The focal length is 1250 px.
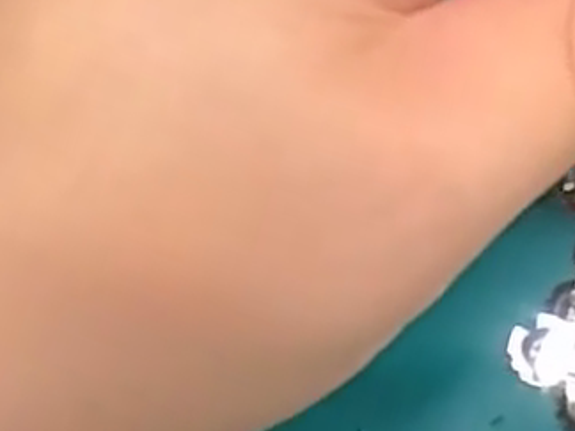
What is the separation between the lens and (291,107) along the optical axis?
11.3 centimetres

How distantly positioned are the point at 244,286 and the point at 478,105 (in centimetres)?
3.0

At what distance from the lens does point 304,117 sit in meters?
0.114

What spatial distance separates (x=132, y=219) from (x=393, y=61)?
1.12 inches

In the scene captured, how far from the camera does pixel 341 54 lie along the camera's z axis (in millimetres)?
115

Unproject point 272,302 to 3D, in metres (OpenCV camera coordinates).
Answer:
(-0.001, 0.008, 0.116)

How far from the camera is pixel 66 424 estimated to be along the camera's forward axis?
0.122m

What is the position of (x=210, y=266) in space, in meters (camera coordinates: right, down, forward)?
(-0.007, 0.005, 0.116)

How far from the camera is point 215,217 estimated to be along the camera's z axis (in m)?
0.114

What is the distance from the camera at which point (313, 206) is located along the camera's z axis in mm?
115

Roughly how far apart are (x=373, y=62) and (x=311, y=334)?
27 millimetres

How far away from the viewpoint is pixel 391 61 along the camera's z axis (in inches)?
4.64

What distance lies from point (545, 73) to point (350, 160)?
0.026 m

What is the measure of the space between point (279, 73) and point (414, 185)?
18 mm

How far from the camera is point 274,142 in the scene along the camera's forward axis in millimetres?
113

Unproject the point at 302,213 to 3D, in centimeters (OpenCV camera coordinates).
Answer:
(0.1, 0.0, 11.5)

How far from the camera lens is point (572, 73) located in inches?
5.10
